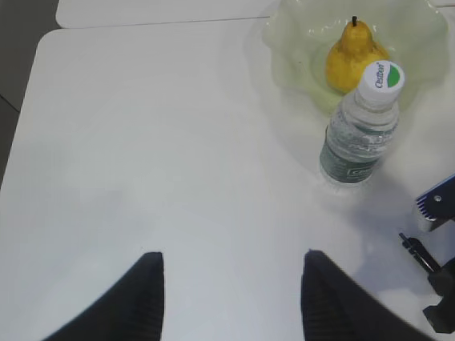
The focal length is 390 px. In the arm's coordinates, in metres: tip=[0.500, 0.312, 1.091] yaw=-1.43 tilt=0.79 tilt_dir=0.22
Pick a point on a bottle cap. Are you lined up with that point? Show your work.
Bottle cap: pixel (382, 81)
Where the gripper would land if it went straight down: (252, 329)
Offset right in the image ≈ 0.106 m
Offset up in the image ≈ 0.170 m
Image right, in the arm's axes = (cos(yaw), sin(yaw)) = (cos(-1.43), sin(-1.43)) = (0.140, -0.990)
Image up, in the arm's axes = (-sin(yaw), cos(yaw)) = (0.990, 0.140)
Move = offset right × image right + offset up × image up = 0.106 × (0.140, -0.990) + 0.170 × (0.990, 0.140) = (0.183, -0.081) m
Goal = tip + move = (0.500, 0.312) + (0.183, -0.081) = (0.683, 0.231) m
Length of the move = √(0.183² + (-0.081)²) = 0.200 m
Lined up (within 0.02 m)? 0.200 ≥ 0.02, so no
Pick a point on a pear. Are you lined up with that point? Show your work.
Pear: pixel (356, 50)
Where the gripper would land if it went straight down: (252, 329)
Offset right in the image ≈ 0.123 m
Offset up in the image ≈ 0.291 m
Image right, in the arm's axes = (cos(yaw), sin(yaw)) = (cos(-1.43), sin(-1.43)) = (0.140, -0.990)
Image up, in the arm's axes = (-sin(yaw), cos(yaw)) = (0.990, 0.140)
Move = offset right × image right + offset up × image up = 0.123 × (0.140, -0.990) + 0.291 × (0.990, 0.140) = (0.305, -0.081) m
Goal = tip + move = (0.500, 0.312) + (0.305, -0.081) = (0.805, 0.231) m
Length of the move = √(0.305² + (-0.081)²) = 0.316 m
Lined up (within 0.02 m)? 0.316 ≥ 0.02, so no
